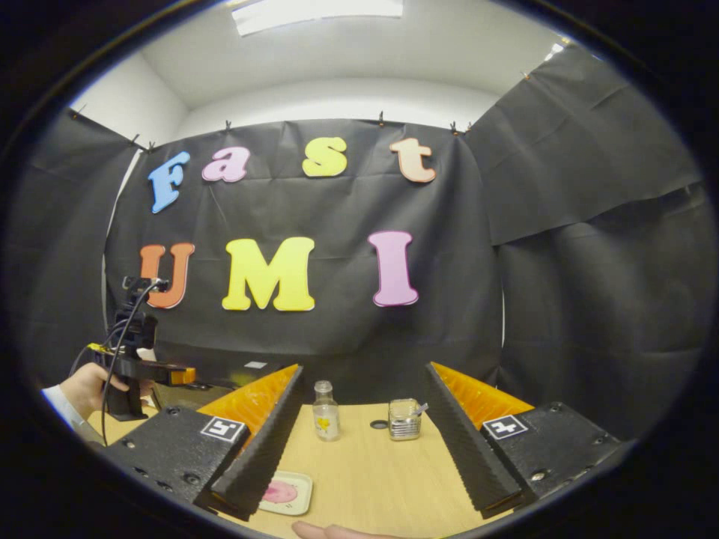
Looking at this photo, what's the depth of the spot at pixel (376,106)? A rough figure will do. 118 cm
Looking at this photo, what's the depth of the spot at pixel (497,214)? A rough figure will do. 83 cm
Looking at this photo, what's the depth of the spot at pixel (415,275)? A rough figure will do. 85 cm
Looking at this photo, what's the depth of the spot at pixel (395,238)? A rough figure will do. 87 cm
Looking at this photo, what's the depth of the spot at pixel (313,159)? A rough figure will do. 91 cm
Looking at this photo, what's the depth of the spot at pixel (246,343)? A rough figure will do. 75 cm
